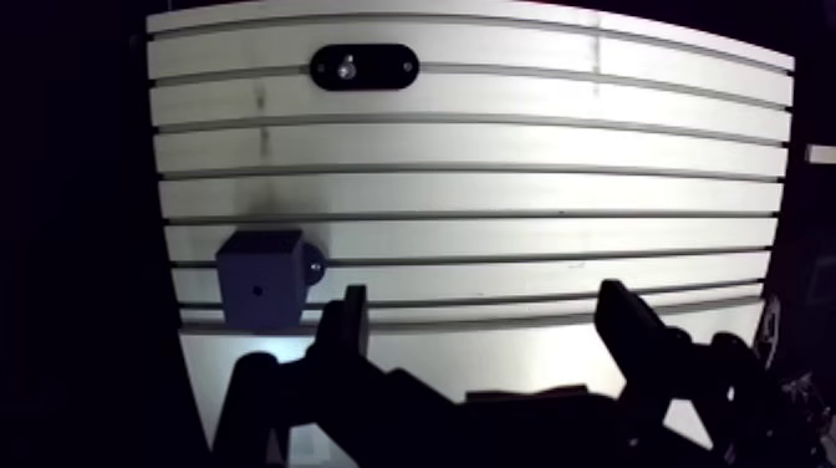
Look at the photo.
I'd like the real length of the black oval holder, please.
105 millimeters
